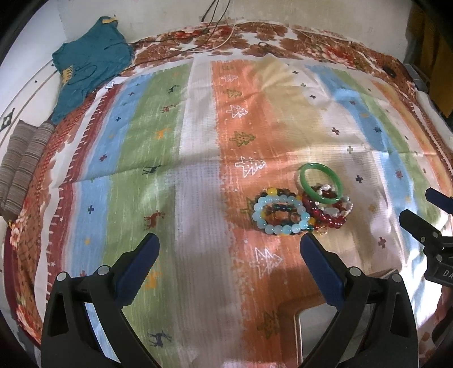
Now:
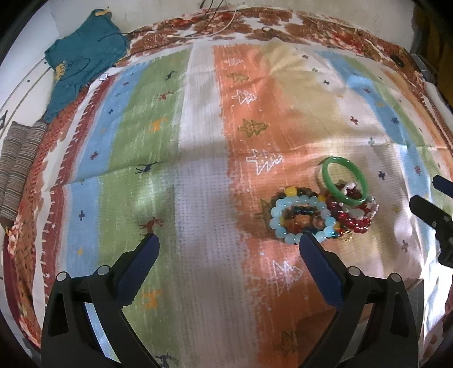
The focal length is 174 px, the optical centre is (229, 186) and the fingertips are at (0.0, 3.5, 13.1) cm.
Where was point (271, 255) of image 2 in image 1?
[254, 243]
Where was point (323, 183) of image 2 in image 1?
[301, 185]
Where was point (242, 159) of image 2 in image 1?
[231, 165]
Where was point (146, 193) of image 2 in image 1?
[152, 190]
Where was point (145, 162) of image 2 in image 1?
[150, 164]
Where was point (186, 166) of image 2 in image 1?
[186, 169]
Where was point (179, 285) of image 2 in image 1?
[175, 266]
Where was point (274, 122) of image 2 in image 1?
[261, 134]
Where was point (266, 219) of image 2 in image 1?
[250, 213]
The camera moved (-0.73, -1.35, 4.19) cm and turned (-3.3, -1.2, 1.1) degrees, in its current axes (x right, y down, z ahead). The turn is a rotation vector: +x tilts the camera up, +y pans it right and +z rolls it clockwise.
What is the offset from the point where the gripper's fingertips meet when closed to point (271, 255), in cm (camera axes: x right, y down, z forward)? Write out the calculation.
Same point in image 1: (254, 243)
Lens distortion: too large to triangulate
Depth: about 16.3 cm
Right of the camera: about 4.2 cm
Down from the camera: about 7.0 cm
Offset = (right, down, depth) - fingertips = (4.2, 7.0, 16.3) - (0.0, 3.5, 13.1) = (4.2, 3.5, 3.2) cm
Between the fingers? no
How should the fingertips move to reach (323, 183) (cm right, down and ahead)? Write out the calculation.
Same point in image 1: (301, 185)
Lens distortion: too large to triangulate
Depth: about 19.4 cm
Right of the camera: about 11.6 cm
Down from the camera: about -0.4 cm
Offset = (right, down, depth) - fingertips = (11.6, -0.4, 19.4) - (0.0, 3.5, 13.1) = (11.6, -3.9, 6.3) cm
Between the fingers? no
